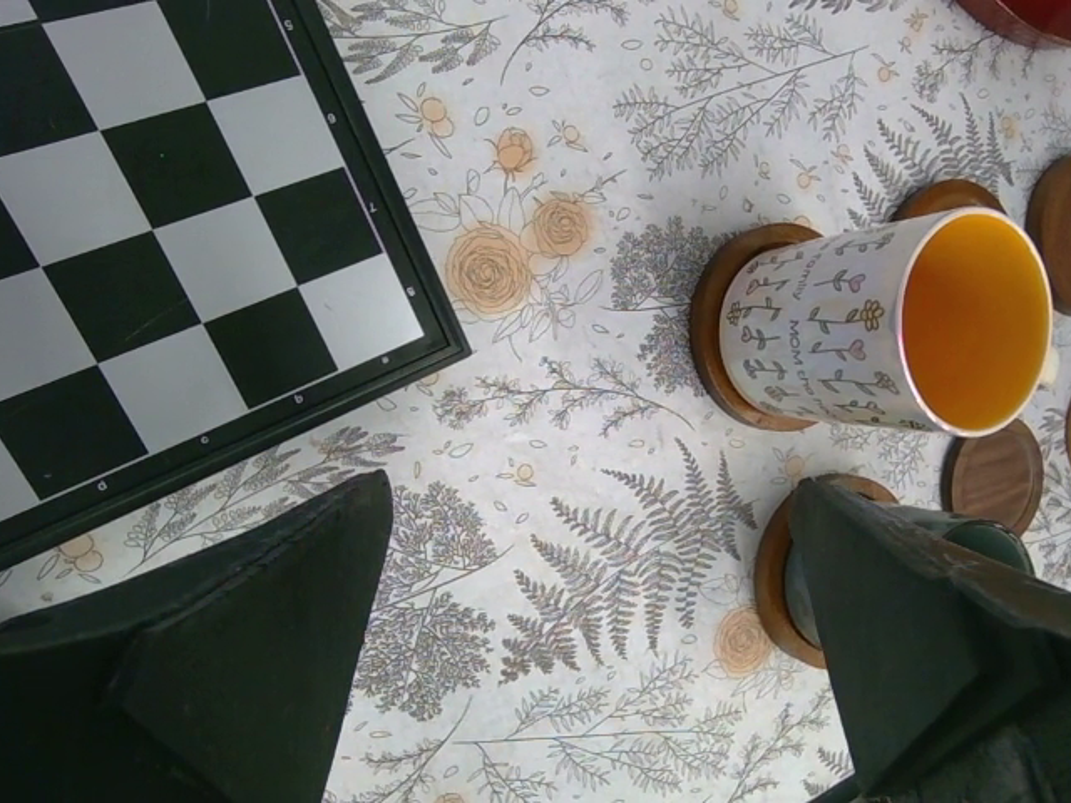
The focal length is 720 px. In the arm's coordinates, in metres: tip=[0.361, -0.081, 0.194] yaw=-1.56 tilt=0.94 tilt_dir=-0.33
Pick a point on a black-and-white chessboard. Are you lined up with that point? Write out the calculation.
Black-and-white chessboard: pixel (92, 251)
Where the gripper would land if it went straight down: (426, 447)
Error right in the picture: about -0.117 m
Error up in the picture: about 0.071 m
Picture right, in the arm's axes = (cos(yaw), sin(yaw)) = (cos(-1.56), sin(-1.56)) = (0.011, -1.000)
Picture up, in the arm's axes = (-sin(yaw), cos(yaw)) = (1.000, 0.011)
Move = error right * picture right + error up * picture up = -0.117 * (0.011, -1.000) + 0.071 * (1.000, 0.011) = (0.070, 0.118) m
Goal = tip + move = (0.361, -0.081) + (0.070, 0.118) = (0.431, 0.037) m
Distance to move = sqrt(0.070^2 + 0.118^2) = 0.137 m
Lined up (within 0.02 m)? 0.137 >= 0.02, so no
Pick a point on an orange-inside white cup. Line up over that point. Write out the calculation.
Orange-inside white cup: pixel (896, 327)
Where the gripper would land if it went straight down: (426, 447)
Error right in the picture: about 0.140 m
Error up in the picture: about 0.046 m
Picture right, in the arm's axes = (cos(yaw), sin(yaw)) = (cos(-1.56), sin(-1.56)) = (0.011, -1.000)
Picture up, in the arm's axes = (-sin(yaw), cos(yaw)) = (1.000, 0.011)
Move = error right * picture right + error up * picture up = 0.140 * (0.011, -1.000) + 0.046 * (1.000, 0.011) = (0.048, -0.139) m
Goal = tip + move = (0.361, -0.081) + (0.048, -0.139) = (0.409, -0.220) m
Distance to move = sqrt(0.048^2 + (-0.139)^2) = 0.147 m
Lined up already (within 0.02 m)? 0.147 >= 0.02, so no
